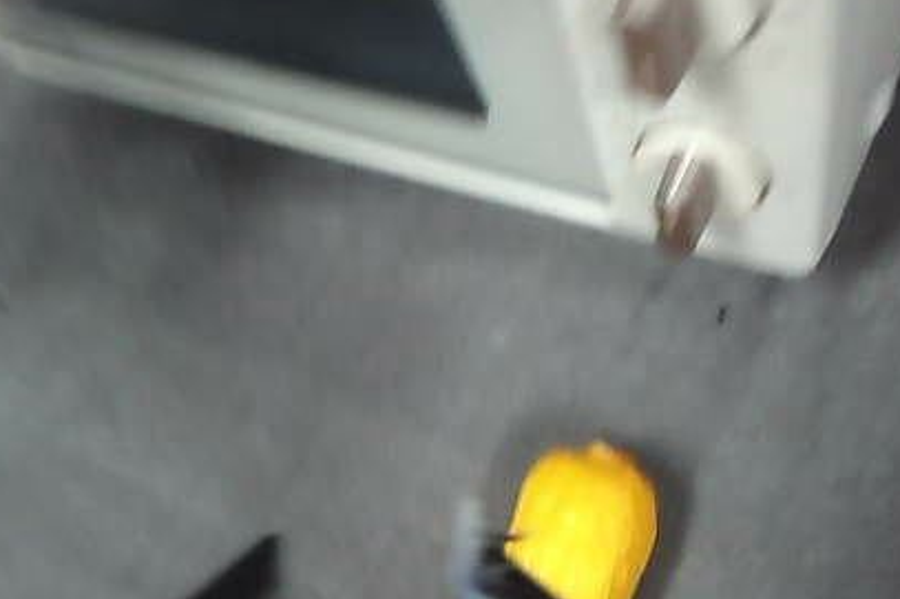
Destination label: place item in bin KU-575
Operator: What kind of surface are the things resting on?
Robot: a plain grey surface
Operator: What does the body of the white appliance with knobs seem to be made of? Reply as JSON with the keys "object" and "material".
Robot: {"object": "white appliance with knobs", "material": "plastic or painted metal"}
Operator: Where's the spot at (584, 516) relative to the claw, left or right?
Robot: right
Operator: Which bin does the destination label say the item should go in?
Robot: The label says the item should go in bin KU-575.
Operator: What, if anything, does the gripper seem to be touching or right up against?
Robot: a yellow, rounded object
